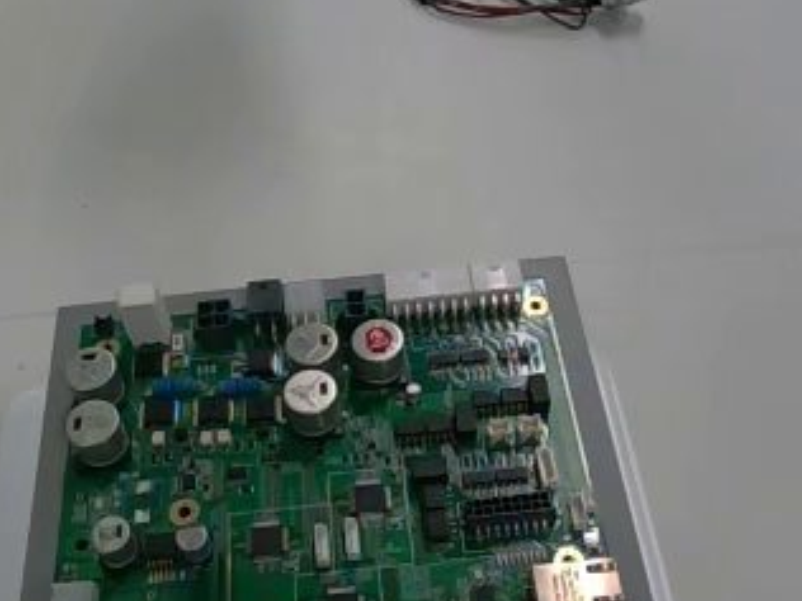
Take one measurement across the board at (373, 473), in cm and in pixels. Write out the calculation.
Real size ≈ 17.2 cm
Endpoints: (61, 504), (584, 453)
Size in pixels = √((584 − 61)² + (504 − 453)²) = 525 px
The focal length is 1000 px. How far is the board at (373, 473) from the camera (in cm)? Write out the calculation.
Distance from the camera = focal length × real size / size in pixels = 1000 × 17.2 / 525 = 32.8 cm
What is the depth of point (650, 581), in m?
0.308
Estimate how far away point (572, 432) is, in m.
0.330
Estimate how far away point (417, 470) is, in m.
0.319
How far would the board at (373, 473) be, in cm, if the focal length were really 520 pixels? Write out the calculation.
Distance from the camera = focal length × real size / size in pixels = 520 × 17.2 / 525 = 17.0 cm
